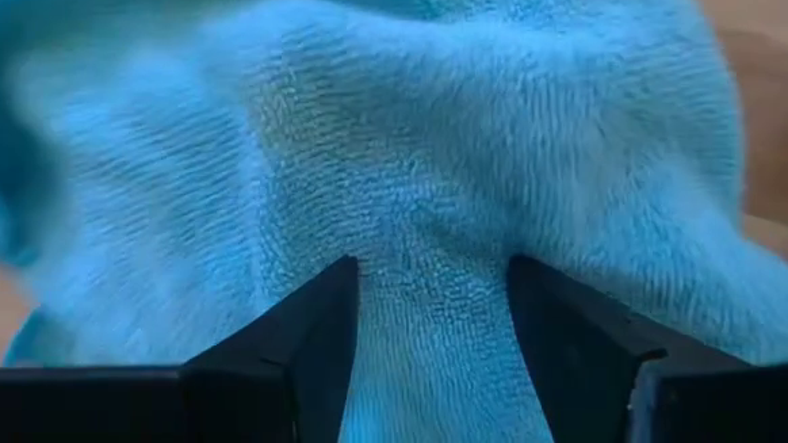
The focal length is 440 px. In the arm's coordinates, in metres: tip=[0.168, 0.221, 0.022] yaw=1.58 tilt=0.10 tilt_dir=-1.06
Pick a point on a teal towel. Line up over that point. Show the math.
Teal towel: pixel (404, 159)
Going straight down, the gripper lands at: (439, 268)
Gap right in the picture ≈ -0.010 m
Gap up in the picture ≈ 0.027 m
Picture right, in the arm's axes = (cos(yaw), sin(yaw)) = (cos(1.58), sin(1.58)) = (-0.009, 1.000)
Picture up, in the arm's axes = (-sin(yaw), cos(yaw)) = (-1.000, -0.009)
Move = gap right × picture right + gap up × picture up = -0.010 × (-0.009, 1.000) + 0.027 × (-1.000, -0.009) = (-0.027, -0.010) m
New position = tip + move = (0.168, 0.221) + (-0.027, -0.010) = (0.141, 0.211) m
Distance to move = √((-0.027)² + (-0.010)²) = 0.029 m
Already lined up (within 0.02 m)? 0.029 ≥ 0.02, so no
